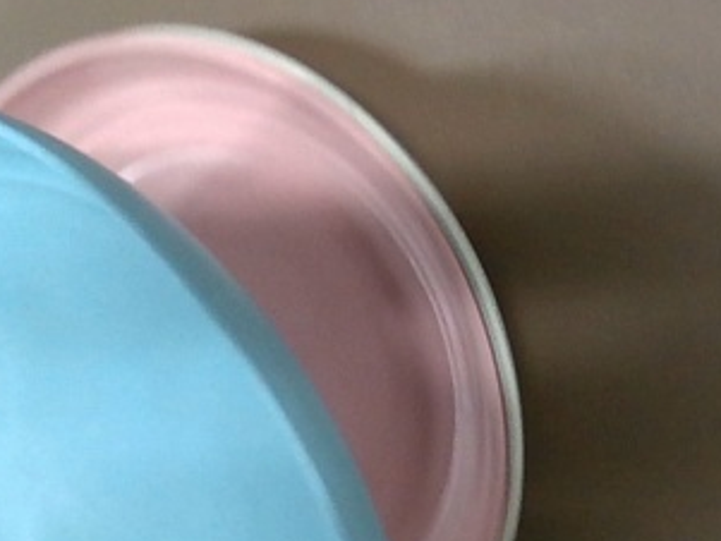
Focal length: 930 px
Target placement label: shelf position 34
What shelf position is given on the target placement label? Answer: Position 34
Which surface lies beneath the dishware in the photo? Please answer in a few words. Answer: A plain brown surface
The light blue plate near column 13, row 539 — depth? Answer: Roughly 8.2 inches from the viewpoint.
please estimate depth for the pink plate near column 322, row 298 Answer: Approximately 9.7 inches.
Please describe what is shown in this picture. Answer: A smooth light blue round object partly covers a pink plate with a pale rim, which rests on a brownish surface.
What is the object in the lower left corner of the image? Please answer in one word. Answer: Plate
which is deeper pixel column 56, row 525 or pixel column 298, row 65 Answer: It would be pixel column 298, row 65.
